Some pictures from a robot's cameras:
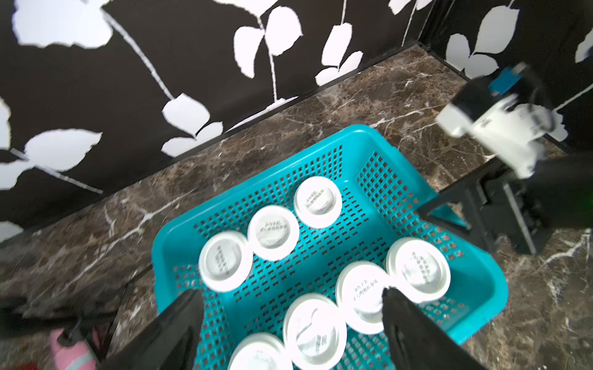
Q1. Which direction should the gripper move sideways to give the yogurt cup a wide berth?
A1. Right

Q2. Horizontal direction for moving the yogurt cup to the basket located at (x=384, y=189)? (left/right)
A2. Right

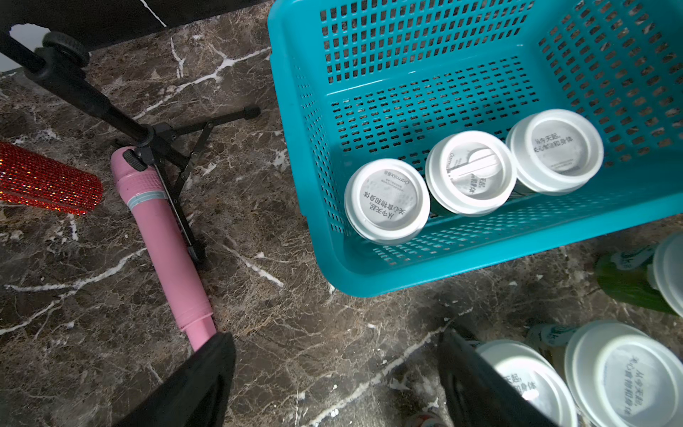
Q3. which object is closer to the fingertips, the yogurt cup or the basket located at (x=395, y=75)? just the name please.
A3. The yogurt cup

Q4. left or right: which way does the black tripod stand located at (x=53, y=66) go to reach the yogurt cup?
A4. Right

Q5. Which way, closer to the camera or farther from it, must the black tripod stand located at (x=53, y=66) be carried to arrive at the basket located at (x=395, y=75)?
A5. Farther

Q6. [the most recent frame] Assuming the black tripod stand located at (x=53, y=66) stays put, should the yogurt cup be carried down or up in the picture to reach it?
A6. Up

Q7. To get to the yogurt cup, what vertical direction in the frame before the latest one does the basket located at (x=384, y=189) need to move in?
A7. Down

